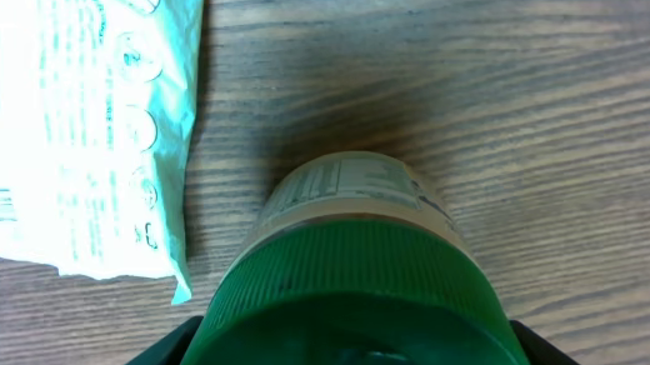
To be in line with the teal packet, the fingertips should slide 71 mm left.
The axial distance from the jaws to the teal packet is 38 mm.
